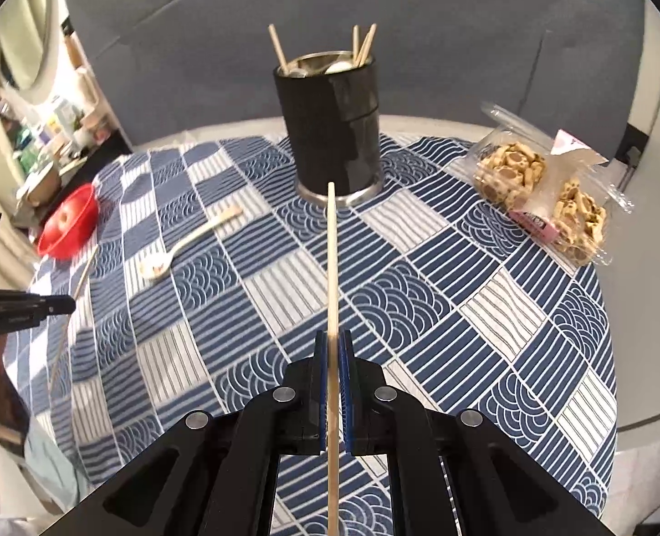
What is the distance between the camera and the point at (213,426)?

2.6 inches

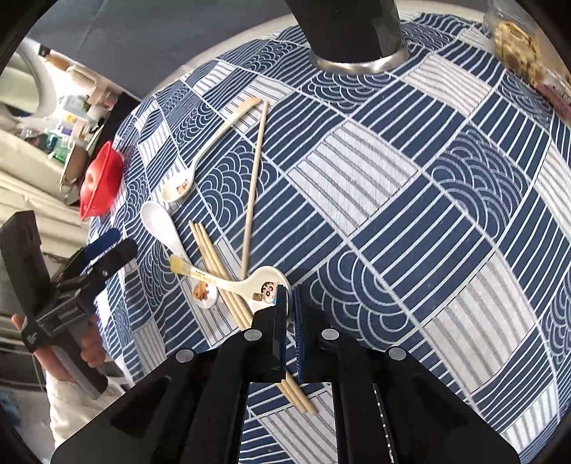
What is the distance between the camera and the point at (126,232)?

10.9 inches

